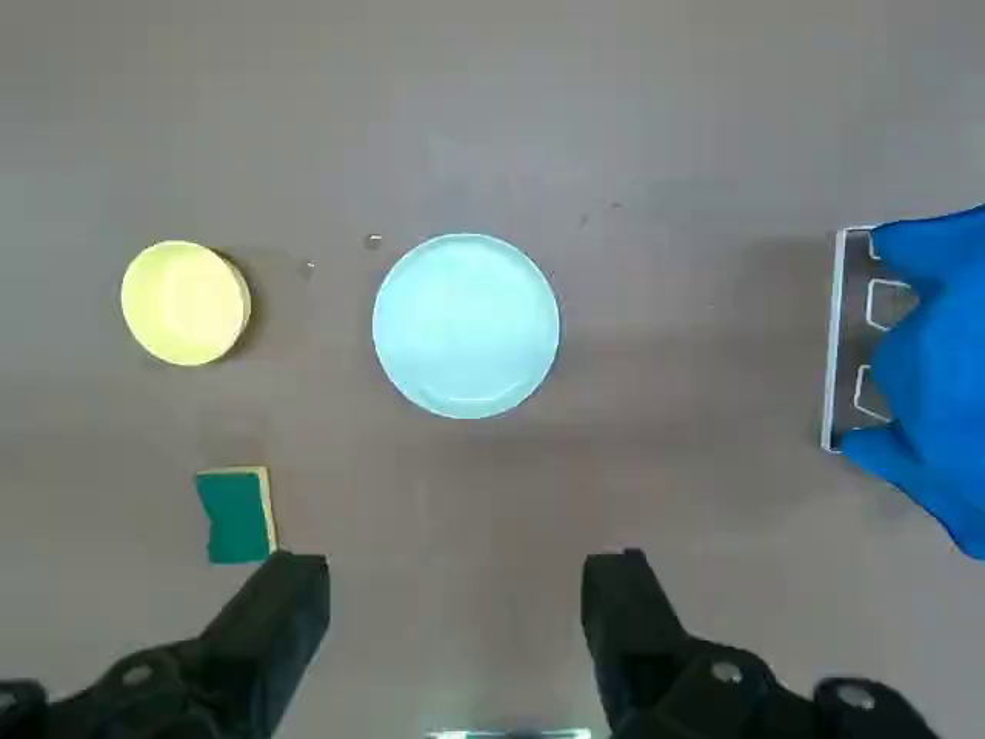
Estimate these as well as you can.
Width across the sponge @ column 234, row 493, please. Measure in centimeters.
7.1 centimeters
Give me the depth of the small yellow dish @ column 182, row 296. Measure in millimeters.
601 millimeters
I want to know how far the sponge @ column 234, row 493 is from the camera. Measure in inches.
25.5 inches
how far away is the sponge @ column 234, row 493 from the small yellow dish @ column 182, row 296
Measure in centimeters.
21.7 centimeters
